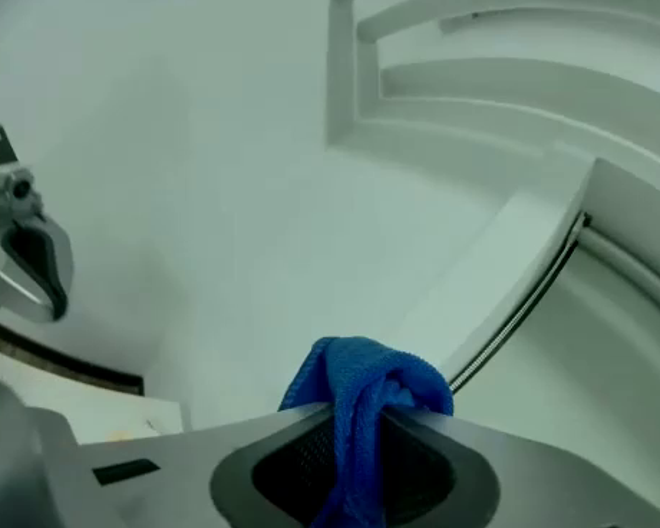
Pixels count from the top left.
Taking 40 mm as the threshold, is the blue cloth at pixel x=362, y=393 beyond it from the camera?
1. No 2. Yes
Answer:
2
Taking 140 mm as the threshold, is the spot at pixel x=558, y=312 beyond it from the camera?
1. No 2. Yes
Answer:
2
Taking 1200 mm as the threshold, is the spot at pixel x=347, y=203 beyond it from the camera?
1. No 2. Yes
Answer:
1
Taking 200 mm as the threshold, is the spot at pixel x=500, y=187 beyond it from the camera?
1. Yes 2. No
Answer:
1
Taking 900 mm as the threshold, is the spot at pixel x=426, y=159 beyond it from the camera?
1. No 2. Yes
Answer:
1
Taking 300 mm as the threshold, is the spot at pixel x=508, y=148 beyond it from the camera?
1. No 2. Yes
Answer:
2
